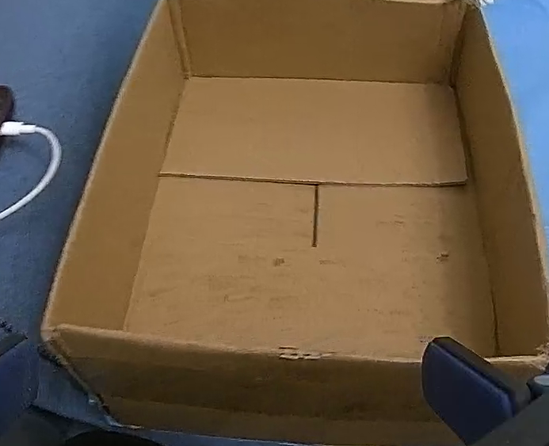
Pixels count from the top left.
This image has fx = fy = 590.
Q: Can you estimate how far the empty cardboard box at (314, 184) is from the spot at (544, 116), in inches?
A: 10.6 inches
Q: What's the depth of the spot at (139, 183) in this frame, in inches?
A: 18.0 inches
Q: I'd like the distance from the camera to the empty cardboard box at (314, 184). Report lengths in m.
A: 0.498 metres
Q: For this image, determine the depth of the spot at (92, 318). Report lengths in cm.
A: 37.0 centimetres
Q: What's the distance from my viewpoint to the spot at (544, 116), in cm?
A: 56.3 centimetres
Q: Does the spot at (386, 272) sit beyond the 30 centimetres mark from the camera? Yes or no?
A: yes
